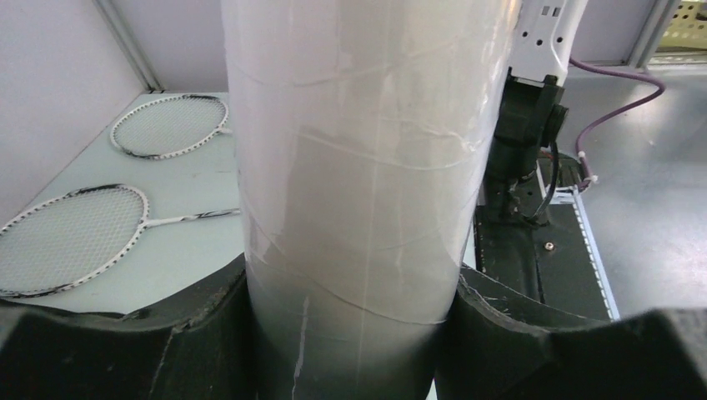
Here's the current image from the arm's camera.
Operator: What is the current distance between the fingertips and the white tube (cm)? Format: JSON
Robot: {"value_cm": 10.1}
